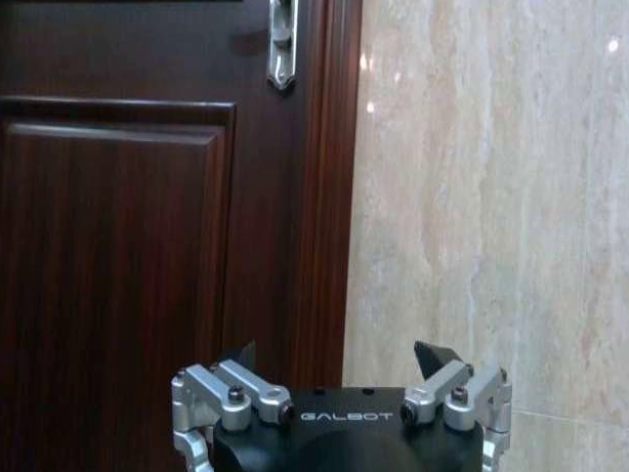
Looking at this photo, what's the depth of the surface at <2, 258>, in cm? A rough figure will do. 57 centimetres
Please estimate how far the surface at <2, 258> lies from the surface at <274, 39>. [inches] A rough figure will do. 21 inches
